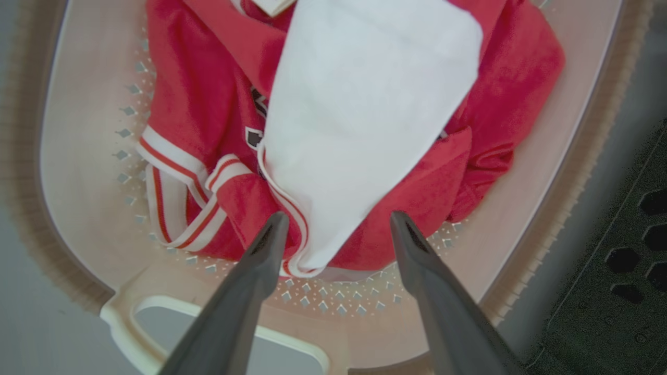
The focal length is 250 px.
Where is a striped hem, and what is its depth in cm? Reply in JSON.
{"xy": [208, 176], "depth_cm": 15.7}
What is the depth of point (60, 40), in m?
0.100
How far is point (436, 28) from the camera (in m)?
0.096
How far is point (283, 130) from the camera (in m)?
0.119
